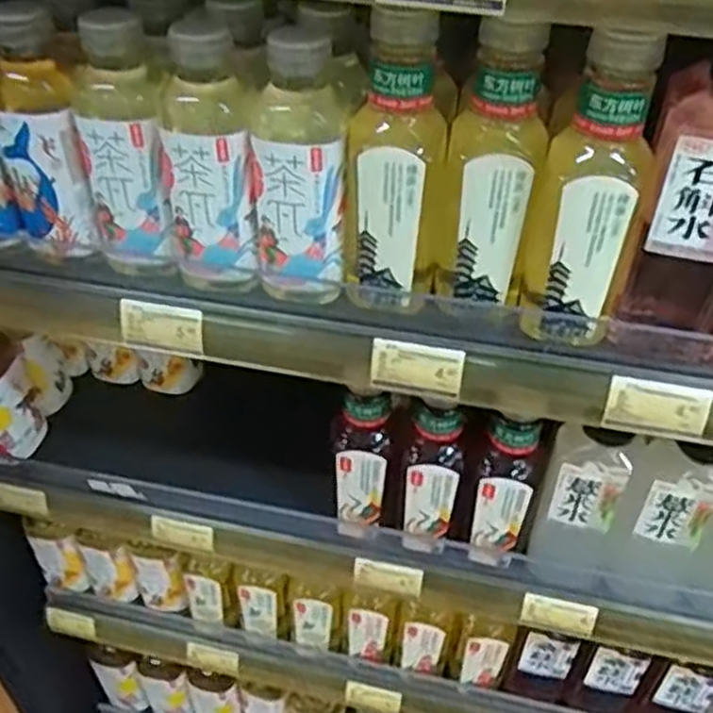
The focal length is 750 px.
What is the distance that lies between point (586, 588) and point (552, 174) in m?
0.41

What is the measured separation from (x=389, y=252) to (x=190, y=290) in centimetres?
16.8

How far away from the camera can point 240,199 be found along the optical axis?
0.52 m

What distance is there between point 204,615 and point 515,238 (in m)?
0.64

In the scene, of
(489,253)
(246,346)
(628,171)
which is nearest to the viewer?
(628,171)

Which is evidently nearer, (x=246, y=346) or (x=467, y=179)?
(x=467, y=179)

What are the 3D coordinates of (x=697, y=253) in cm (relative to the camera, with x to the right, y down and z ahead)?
(20.9, -6.3, 45.9)

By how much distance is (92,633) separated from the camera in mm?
985

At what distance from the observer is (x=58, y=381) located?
0.84 metres

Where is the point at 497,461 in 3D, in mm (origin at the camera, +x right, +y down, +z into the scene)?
(121, 90, 643)

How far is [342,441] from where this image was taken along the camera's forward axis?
2.176 ft

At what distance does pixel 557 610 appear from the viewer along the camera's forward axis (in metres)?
0.70

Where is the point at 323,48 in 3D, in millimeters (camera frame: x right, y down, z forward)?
(-20, -186, 453)

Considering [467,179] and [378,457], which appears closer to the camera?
[467,179]

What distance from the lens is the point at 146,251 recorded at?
573 millimetres

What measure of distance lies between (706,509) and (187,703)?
83.8cm

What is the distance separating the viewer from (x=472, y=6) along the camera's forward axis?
0.37m

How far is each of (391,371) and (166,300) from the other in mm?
185

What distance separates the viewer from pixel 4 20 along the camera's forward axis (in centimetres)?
49.5

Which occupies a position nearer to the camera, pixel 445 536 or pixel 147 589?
pixel 445 536

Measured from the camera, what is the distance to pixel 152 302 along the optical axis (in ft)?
1.96

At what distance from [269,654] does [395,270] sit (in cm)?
59.1

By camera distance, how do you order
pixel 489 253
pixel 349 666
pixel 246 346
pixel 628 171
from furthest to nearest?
pixel 349 666 > pixel 246 346 > pixel 489 253 > pixel 628 171
